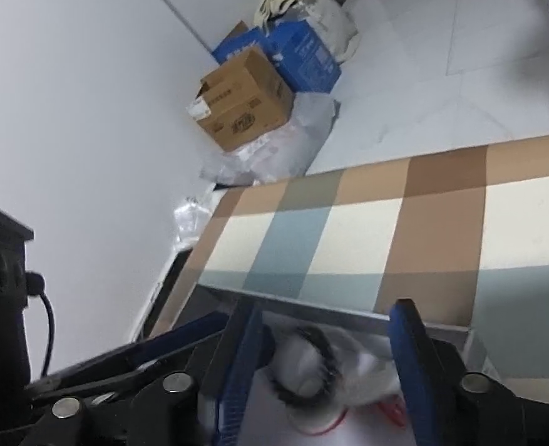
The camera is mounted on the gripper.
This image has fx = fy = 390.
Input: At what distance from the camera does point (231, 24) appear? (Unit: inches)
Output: 55.6 in from the camera.
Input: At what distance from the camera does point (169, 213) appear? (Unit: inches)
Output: 47.2 in from the camera.
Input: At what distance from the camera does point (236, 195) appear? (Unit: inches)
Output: 16.5 in from the camera.
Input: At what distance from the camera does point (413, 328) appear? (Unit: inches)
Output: 3.4 in from the camera.
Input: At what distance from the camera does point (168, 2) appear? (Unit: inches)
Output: 46.9 in from the camera.
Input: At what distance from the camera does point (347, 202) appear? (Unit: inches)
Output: 12.0 in from the camera.
